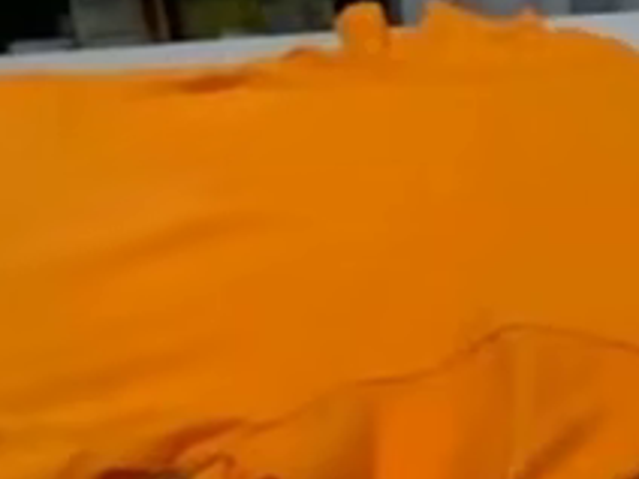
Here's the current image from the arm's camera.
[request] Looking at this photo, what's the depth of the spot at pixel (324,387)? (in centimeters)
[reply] 31.5
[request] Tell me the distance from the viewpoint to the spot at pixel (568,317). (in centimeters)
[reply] 33.2
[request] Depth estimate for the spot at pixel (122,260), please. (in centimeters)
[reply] 41.8
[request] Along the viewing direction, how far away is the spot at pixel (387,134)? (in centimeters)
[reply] 51.6
